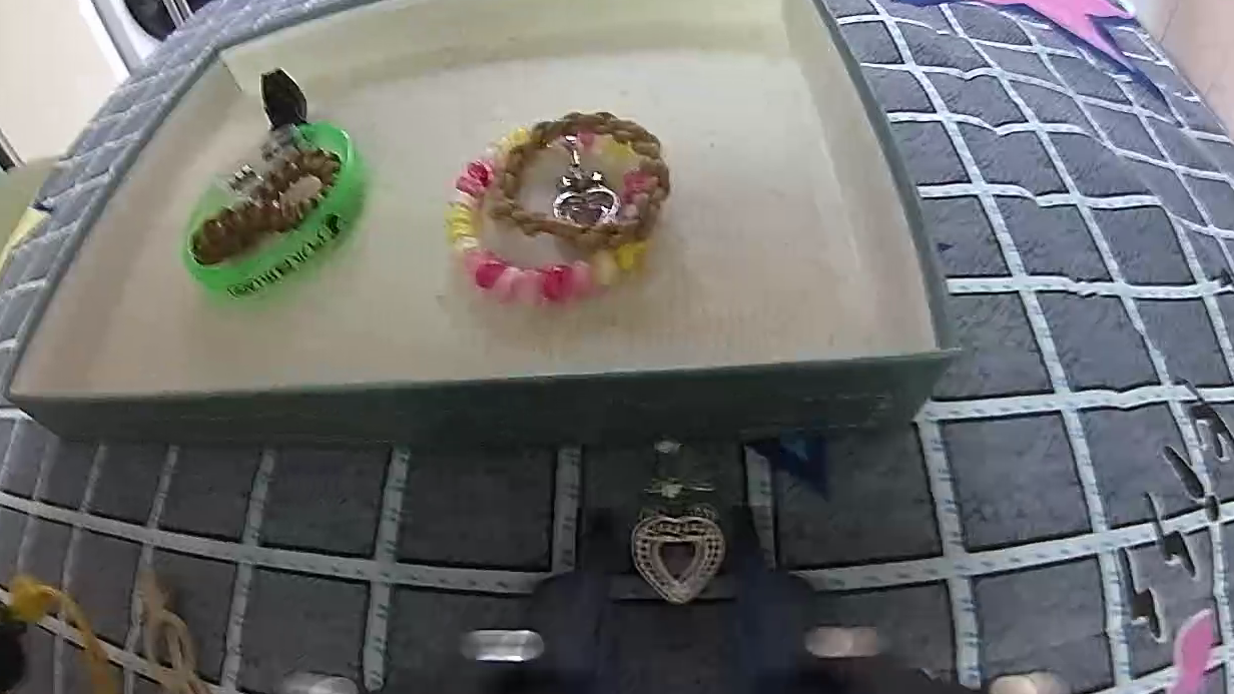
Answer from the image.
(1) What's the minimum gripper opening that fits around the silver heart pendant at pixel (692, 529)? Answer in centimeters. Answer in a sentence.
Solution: The physical width of the silver heart pendant at pixel (692, 529) comes out to 2 cm.
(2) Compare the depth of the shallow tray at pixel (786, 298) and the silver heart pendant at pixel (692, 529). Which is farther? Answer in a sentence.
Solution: Between the shallow tray at pixel (786, 298) and the silver heart pendant at pixel (692, 529), the more distant from the lens is the shallow tray.
